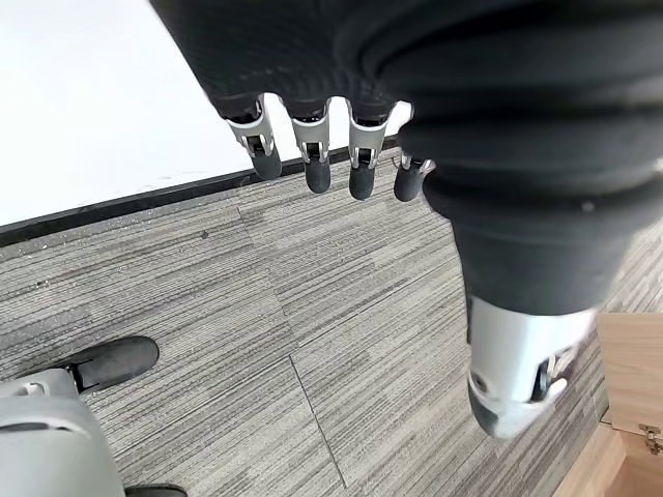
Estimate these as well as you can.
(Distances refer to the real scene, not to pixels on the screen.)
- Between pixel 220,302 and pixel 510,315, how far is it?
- 58.4cm.
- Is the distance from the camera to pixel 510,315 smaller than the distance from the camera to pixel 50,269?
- Yes.
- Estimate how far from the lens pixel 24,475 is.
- 17.6cm.
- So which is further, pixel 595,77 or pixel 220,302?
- Pixel 220,302.
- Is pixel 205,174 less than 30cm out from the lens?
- No.
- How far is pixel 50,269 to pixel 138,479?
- 34.4cm.
